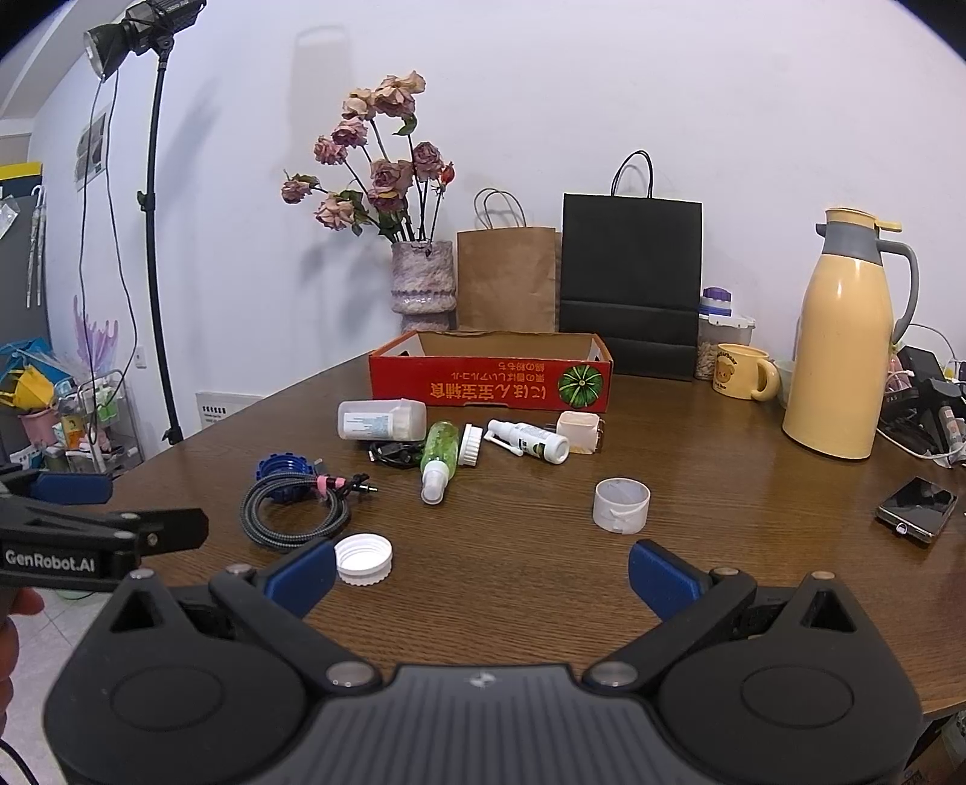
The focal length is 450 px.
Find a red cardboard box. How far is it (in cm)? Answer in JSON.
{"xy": [558, 372], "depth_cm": 57.2}
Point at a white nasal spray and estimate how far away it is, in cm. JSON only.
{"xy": [518, 437], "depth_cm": 46.2}
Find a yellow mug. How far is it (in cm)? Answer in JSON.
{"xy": [739, 366], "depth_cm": 64.5}
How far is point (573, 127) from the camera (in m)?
0.74
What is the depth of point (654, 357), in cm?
76.1
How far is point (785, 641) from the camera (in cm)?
5.5
